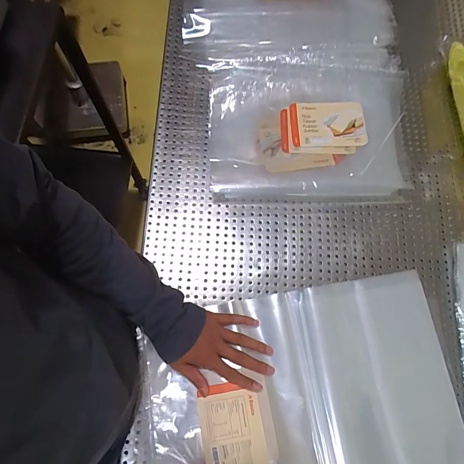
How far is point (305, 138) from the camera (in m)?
0.556
